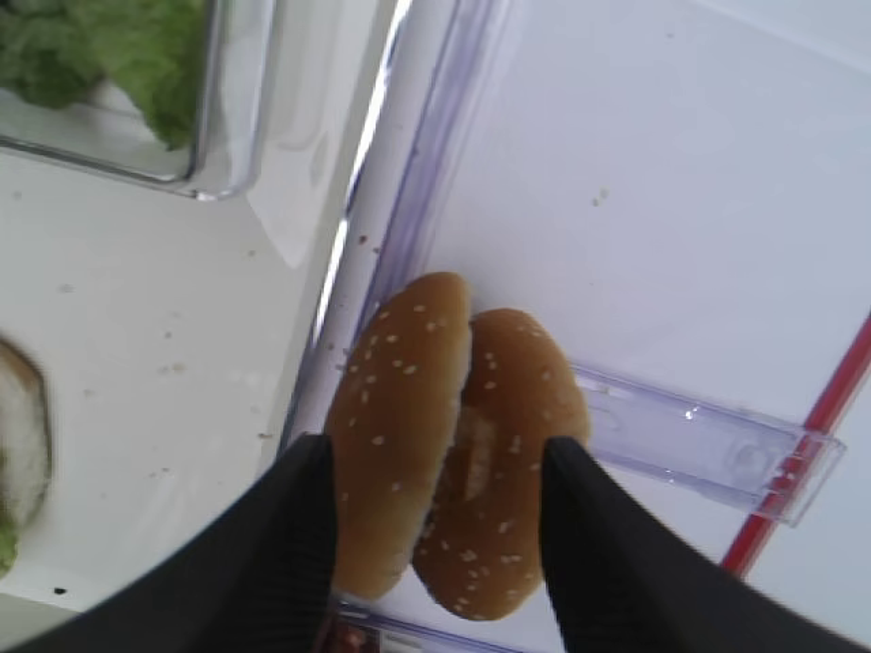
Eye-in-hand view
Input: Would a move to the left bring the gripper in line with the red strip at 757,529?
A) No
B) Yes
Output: A)
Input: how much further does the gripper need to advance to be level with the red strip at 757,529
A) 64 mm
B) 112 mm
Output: B)
